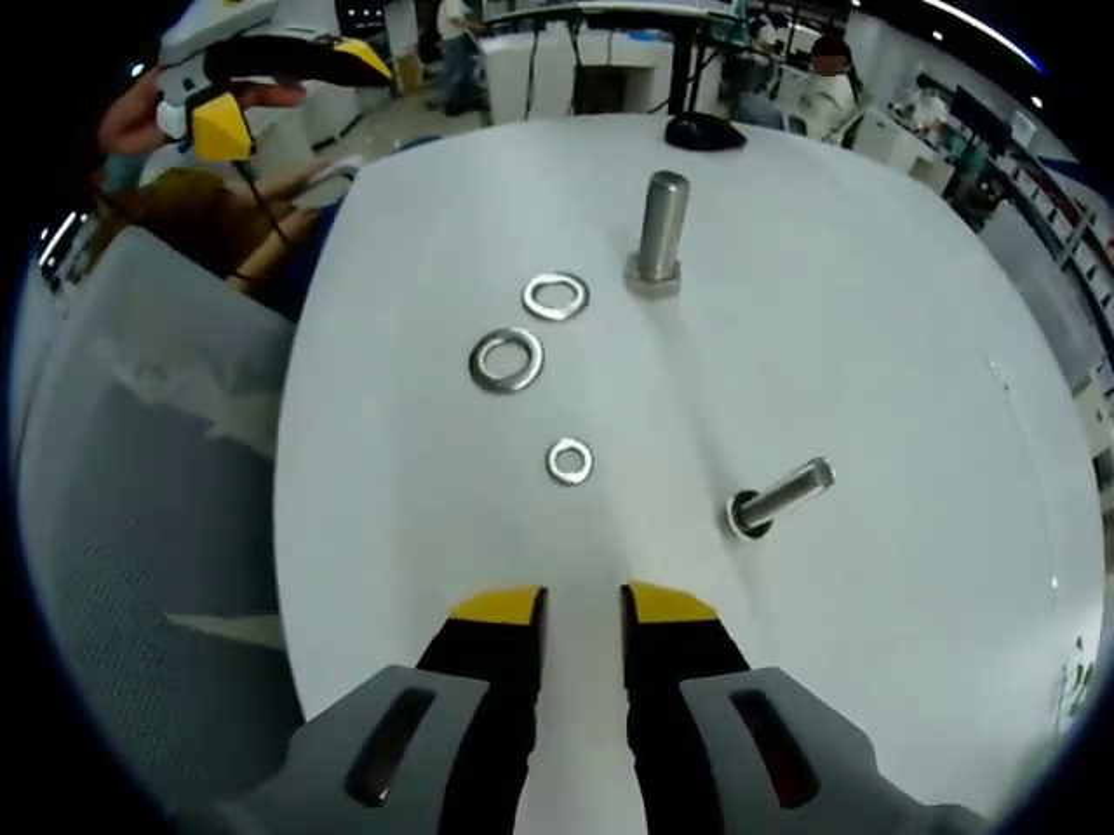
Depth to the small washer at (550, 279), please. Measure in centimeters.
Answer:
19.7cm
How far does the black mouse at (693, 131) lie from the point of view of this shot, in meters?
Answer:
0.272m
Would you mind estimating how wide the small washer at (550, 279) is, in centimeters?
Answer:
3.6cm
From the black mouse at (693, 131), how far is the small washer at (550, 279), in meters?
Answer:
0.267m
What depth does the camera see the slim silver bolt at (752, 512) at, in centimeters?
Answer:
11.9cm
